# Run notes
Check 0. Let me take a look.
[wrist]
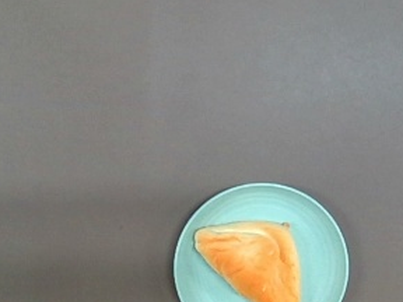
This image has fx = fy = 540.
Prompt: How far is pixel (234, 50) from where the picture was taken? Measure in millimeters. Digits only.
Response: 620

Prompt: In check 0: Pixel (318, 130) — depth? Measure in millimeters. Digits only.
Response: 618

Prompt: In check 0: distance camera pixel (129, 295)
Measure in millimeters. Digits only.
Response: 638

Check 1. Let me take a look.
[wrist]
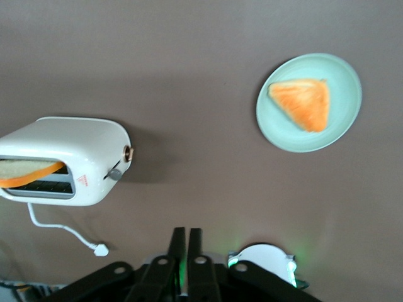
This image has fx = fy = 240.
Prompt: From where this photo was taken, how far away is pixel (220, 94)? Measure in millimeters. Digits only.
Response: 505

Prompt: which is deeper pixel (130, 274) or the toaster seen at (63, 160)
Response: toaster seen at (63, 160)

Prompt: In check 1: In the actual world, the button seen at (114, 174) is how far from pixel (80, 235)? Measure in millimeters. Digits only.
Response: 378

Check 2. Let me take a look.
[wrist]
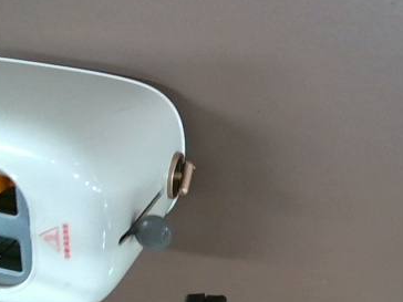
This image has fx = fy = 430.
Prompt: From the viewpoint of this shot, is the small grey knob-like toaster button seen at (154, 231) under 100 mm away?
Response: no

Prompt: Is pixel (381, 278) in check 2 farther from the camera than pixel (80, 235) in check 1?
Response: no

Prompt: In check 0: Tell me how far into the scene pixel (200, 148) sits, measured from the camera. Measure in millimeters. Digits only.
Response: 625

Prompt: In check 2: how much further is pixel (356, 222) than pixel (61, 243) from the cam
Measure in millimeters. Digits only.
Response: 124

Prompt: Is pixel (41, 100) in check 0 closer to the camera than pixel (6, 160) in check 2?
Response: no

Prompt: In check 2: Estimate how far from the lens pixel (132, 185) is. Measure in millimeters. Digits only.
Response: 270

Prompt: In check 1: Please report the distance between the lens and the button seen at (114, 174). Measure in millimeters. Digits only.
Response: 454

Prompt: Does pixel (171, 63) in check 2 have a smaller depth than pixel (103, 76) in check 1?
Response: yes

